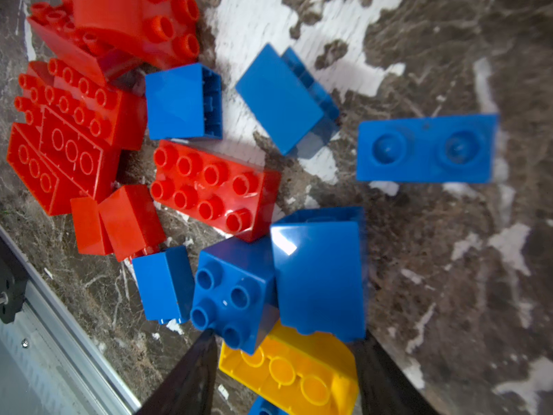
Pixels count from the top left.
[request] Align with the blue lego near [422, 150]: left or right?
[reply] From what I can see, right.
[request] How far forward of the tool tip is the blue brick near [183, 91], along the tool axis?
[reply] Approximately 6.5 cm.
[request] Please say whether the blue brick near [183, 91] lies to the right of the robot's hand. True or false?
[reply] False
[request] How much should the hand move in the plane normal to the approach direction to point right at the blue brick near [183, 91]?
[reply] Shift 5.1 cm to the left and 8.4 cm up.
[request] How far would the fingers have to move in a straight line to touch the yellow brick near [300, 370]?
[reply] approx 2.3 cm
